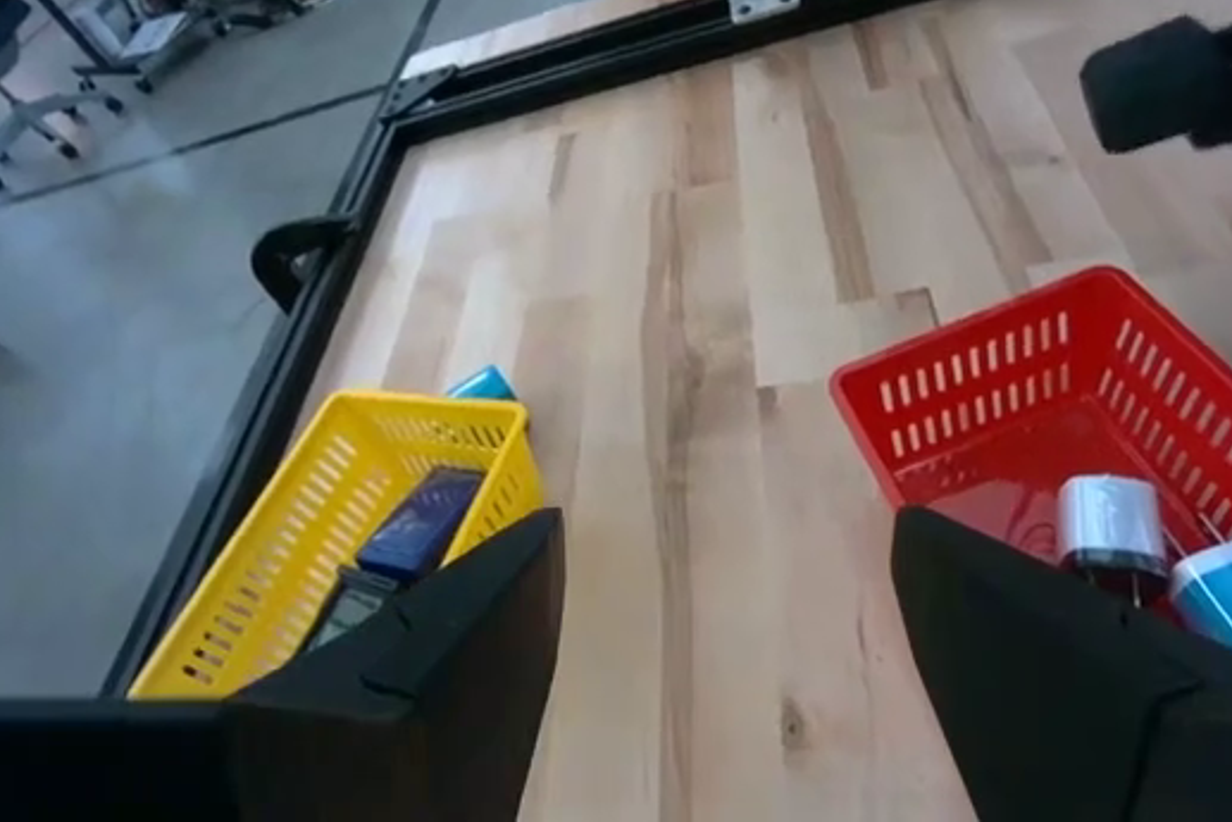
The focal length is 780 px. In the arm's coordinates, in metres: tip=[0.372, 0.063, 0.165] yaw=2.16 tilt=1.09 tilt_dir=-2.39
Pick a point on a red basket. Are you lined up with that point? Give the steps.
Red basket: pixel (1068, 384)
Spot straight below the gripper: (874, 820)
Error right in the image ≈ 0.101 m
Error up in the image ≈ 0.140 m
Image right, in the arm's axes = (cos(yaw), sin(yaw)) = (cos(2.16), sin(2.16)) = (-0.556, 0.831)
Image up, in the arm's axes = (-sin(yaw), cos(yaw)) = (-0.831, -0.556)
Move = error right · image right + error up · image up = 0.101 · (-0.556, 0.831) + 0.140 · (-0.831, -0.556) = (-0.172, 0.006) m
New position = tip + move = (0.372, 0.063) + (-0.172, 0.006) = (0.200, 0.069) m
Distance to move = √((-0.172)² + 0.006²) = 0.172 m
Lined up (within 0.02 m)? 0.172 ≥ 0.02, so no
